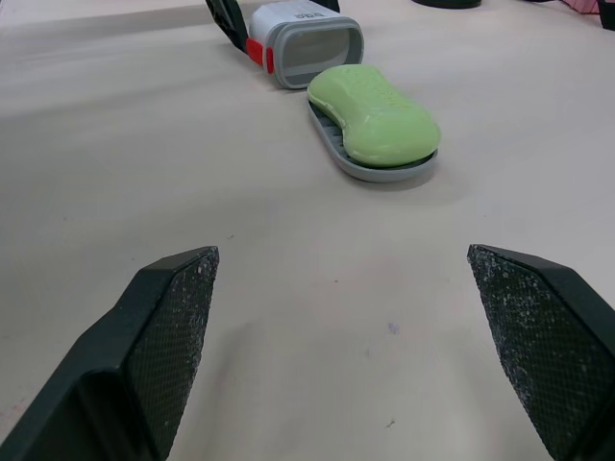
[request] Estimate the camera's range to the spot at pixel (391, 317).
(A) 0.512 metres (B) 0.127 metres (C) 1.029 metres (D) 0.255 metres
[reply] B
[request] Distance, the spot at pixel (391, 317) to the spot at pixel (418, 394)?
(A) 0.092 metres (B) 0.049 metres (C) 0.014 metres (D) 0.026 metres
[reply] D
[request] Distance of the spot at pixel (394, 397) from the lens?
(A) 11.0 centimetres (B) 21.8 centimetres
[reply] A
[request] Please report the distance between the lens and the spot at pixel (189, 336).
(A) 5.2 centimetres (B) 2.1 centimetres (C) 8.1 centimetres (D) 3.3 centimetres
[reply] C
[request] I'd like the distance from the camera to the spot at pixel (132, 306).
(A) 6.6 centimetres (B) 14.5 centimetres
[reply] A
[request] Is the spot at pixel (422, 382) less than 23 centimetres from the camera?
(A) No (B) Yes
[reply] B
